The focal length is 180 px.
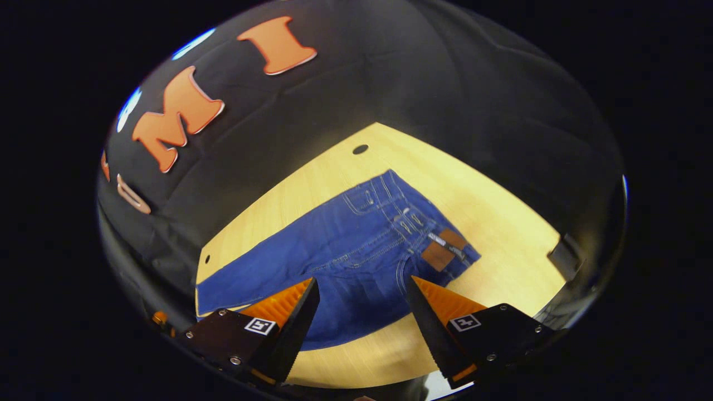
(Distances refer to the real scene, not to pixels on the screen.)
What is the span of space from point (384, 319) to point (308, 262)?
191 millimetres

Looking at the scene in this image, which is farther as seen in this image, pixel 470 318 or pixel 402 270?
pixel 402 270

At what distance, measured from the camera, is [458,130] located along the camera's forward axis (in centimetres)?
59.5

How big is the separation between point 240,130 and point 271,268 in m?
0.454

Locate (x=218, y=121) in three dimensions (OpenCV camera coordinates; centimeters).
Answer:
(-41.1, -28.1, 34.6)

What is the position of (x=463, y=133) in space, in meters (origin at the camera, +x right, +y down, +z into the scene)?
(0.445, -0.340, 0.602)

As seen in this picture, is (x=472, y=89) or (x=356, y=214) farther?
(x=472, y=89)

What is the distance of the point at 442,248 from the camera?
21.4 cm

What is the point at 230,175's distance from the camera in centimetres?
50.7

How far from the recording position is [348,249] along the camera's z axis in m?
0.304

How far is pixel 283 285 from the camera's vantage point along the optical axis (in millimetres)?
313

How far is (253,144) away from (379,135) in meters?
0.427

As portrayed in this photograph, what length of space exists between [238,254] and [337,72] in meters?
0.717

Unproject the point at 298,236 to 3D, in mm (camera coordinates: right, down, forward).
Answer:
(-135, 83, 387)

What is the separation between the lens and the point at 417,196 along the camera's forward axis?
331 mm

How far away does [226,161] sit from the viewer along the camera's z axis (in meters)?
0.461

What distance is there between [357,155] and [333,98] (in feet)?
0.743

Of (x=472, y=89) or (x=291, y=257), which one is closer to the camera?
(x=291, y=257)

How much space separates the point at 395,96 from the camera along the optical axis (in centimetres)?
52.4

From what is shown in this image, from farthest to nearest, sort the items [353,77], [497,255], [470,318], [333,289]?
[353,77] → [333,289] → [497,255] → [470,318]

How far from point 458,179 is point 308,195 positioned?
1.291 feet

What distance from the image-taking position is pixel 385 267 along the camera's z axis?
0.823ft

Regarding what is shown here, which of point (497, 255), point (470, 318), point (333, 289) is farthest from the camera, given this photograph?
point (333, 289)
